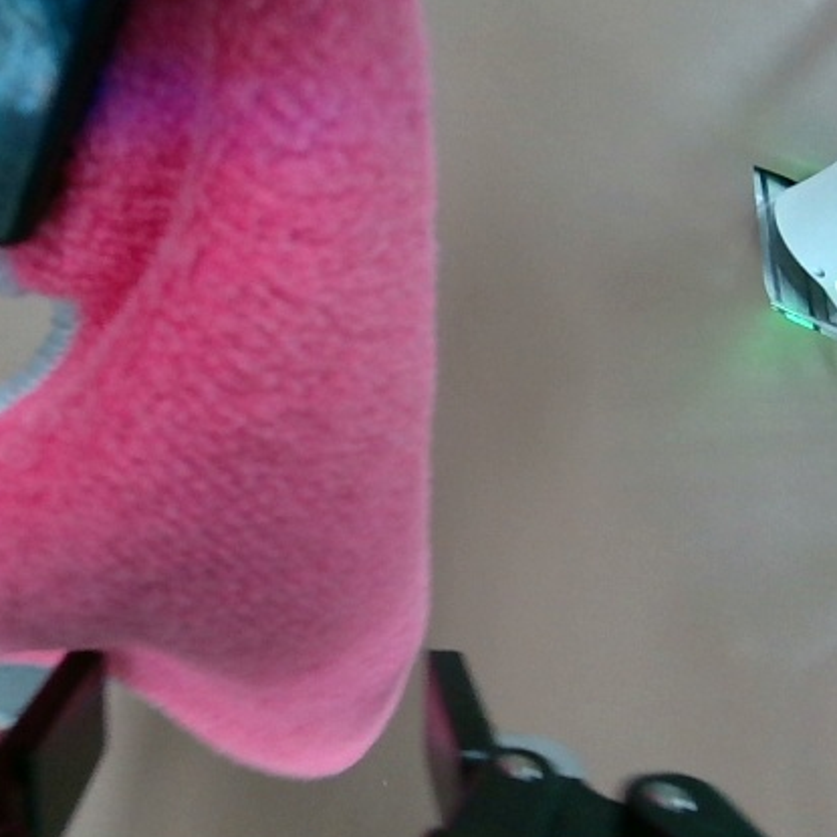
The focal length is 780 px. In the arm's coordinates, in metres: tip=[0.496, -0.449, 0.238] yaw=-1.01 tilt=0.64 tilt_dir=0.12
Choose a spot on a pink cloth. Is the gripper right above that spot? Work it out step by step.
Pink cloth: pixel (251, 402)
Where the gripper would land: (265, 683)
Gap right in the picture: about -0.026 m
Gap up in the picture: about 0.014 m
Picture right, in the arm's axes = (cos(yaw), sin(yaw)) = (cos(-1.01), sin(-1.01)) = (0.532, -0.847)
Picture up, in the arm's axes = (-sin(yaw), cos(yaw)) = (0.847, 0.532)
Move = gap right * picture right + gap up * picture up = -0.026 * (0.532, -0.847) + 0.014 * (0.847, 0.532) = (-0.002, 0.029) m
Target = tip + move = (0.496, -0.449) + (-0.002, 0.029) = (0.494, -0.420) m
Distance to move = sqrt((-0.002)^2 + 0.029^2) = 0.029 m
Lined up (within 0.02 m)? 0.029 >= 0.02, so no
